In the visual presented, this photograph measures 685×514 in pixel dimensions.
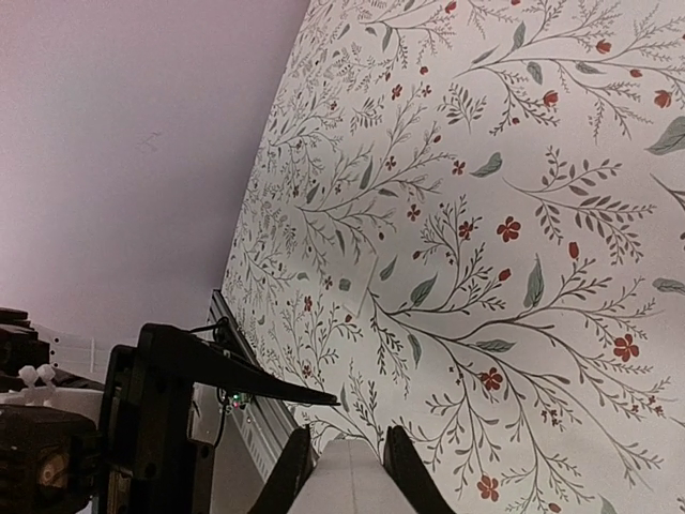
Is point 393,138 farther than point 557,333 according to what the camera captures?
Yes

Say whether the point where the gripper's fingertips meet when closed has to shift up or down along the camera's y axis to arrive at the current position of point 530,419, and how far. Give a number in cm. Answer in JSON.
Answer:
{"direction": "down", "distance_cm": 4.3}

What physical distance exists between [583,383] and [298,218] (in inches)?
15.05

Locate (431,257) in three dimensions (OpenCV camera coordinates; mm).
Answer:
(66, 2, 271)

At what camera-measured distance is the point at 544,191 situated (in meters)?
0.20

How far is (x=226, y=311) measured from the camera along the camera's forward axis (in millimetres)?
665

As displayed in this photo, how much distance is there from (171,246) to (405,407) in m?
0.59

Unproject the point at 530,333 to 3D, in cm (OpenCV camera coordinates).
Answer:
(11.0, 4.6, 19.4)

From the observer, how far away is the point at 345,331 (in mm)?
347

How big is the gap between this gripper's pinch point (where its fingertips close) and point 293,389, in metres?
0.05

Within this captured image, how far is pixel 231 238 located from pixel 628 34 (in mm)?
734

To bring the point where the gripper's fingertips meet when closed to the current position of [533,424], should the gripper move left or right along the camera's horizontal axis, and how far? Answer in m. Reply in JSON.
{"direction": "right", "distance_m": 0.109}

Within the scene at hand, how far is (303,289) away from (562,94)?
0.34 metres

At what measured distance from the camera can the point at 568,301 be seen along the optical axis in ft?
0.58

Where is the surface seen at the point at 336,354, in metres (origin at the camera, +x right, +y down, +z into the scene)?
(-0.007, 0.098, 0.351)

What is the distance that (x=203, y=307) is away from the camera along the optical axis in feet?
2.48

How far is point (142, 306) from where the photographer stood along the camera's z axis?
68.6cm

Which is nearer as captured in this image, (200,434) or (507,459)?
(507,459)

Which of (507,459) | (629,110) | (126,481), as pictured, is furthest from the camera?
(507,459)

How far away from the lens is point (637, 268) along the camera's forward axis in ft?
0.48

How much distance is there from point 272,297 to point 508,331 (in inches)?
13.96

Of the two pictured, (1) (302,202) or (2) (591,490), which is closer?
(2) (591,490)

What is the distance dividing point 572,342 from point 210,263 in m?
0.70

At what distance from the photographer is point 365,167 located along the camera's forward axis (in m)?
0.36

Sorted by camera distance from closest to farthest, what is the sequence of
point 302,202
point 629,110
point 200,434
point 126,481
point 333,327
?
point 126,481 < point 629,110 < point 333,327 < point 302,202 < point 200,434

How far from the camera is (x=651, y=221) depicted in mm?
141

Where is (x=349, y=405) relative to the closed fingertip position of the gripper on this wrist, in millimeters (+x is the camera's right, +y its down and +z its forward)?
(4, 87, 229)
